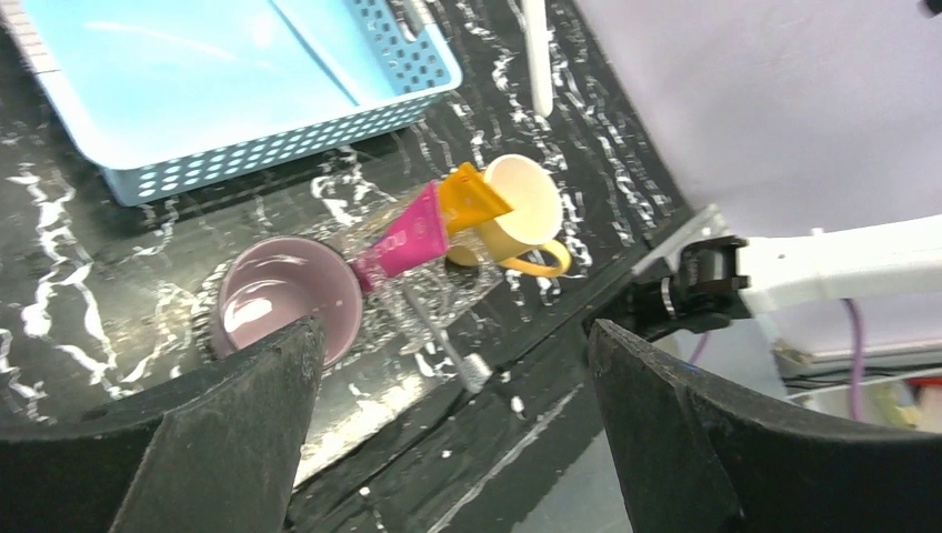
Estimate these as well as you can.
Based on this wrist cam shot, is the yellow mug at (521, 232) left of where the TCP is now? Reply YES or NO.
NO
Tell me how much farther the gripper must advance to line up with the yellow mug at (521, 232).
20.2 centimetres
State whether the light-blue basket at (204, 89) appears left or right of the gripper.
left
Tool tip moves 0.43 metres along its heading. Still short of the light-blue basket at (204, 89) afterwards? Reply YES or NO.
NO
